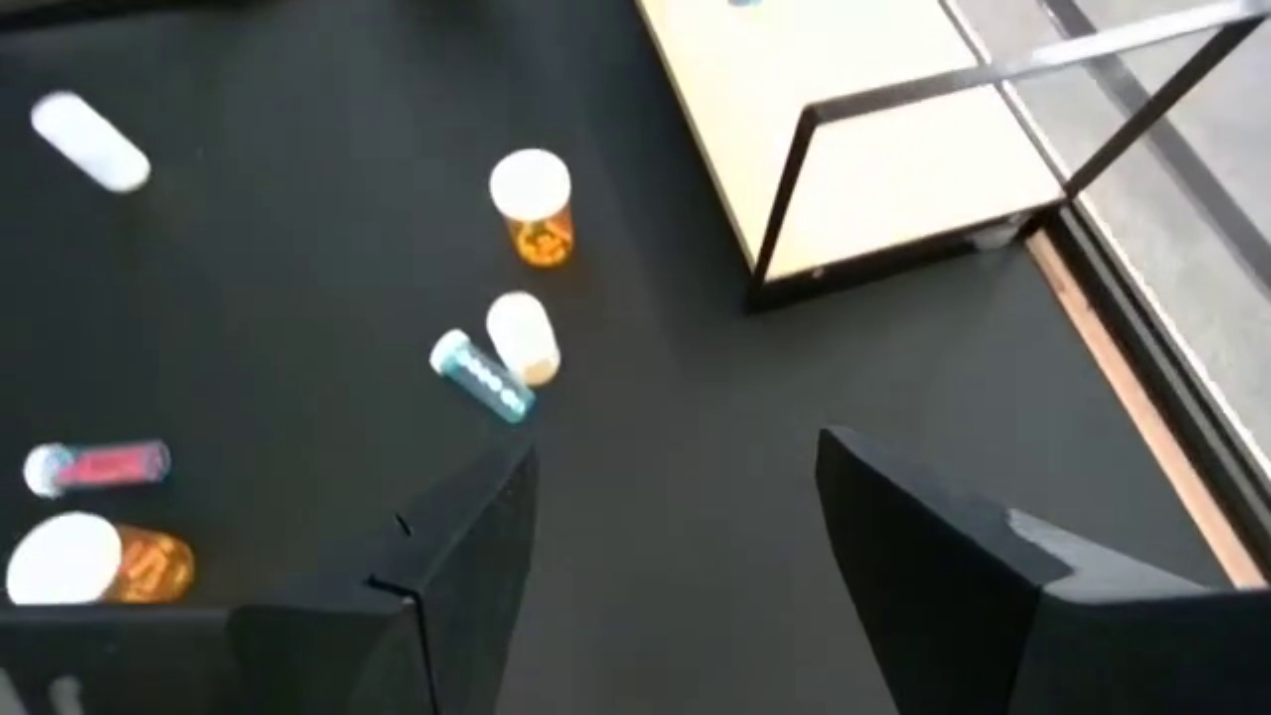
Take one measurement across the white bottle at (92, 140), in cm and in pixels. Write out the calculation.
Actual size ~ 3.5 cm
Edge pixels: (73, 163), (108, 122)
Size in pixels = sqrt((108 - 73)**2 + (163 - 122)**2) = 54 px
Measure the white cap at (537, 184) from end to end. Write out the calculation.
Actual size ~ 4.6 cm
Edge pixels: (489, 184), (568, 184)
Size in pixels = 568 - 489 = 79 px
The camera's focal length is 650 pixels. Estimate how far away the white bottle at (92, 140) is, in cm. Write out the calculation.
Distance from the camera = focal length * actual size / size in pixels = 650 * 3.5 / 54 = 42.1 cm
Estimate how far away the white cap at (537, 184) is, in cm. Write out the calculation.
Distance from the camera = focal length * actual size / size in pixels = 650 * 4.6 / 79 = 37.8 cm
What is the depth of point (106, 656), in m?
0.03
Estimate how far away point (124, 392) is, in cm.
39.5
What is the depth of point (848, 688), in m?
0.33
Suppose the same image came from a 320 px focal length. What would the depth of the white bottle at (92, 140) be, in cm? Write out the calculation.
Distance from the camera = focal length * actual size / size in pixels = 320 * 3.5 / 54 = 20.7 cm
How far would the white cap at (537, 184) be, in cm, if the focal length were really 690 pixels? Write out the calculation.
Distance from the camera = focal length * actual size / size in pixels = 690 * 4.6 / 79 = 40.2 cm
